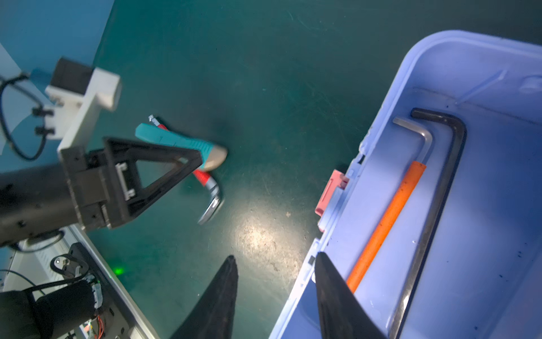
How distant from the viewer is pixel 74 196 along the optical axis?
13.6 centimetres

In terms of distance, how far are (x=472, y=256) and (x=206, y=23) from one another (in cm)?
40.2

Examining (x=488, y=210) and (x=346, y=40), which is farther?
(x=346, y=40)

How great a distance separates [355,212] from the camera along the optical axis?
19.6cm

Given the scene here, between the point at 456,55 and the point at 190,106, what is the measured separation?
0.29m

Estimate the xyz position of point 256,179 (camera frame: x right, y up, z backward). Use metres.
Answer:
(-0.018, -0.022, -0.241)

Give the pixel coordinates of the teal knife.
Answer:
(176, 140)

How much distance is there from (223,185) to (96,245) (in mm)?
294

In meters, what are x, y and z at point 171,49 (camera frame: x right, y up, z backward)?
(-0.162, 0.170, -0.308)

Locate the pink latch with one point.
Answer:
(329, 193)

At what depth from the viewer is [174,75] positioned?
0.990 feet

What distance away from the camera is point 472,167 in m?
0.17

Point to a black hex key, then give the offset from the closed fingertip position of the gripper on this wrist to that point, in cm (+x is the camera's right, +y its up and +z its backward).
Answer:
[439, 188], offset (15.4, 2.7, -7.8)

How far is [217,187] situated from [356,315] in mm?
224

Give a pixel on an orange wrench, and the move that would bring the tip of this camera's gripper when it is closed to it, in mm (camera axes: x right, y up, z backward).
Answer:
[387,223], offset (112, -5, -87)

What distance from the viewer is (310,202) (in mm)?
215

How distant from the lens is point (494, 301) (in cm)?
15.6

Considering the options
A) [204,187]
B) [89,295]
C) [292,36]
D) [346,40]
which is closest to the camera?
[346,40]

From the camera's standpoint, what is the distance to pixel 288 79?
0.23 metres

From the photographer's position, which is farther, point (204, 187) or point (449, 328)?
point (204, 187)

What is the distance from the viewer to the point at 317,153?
216 mm
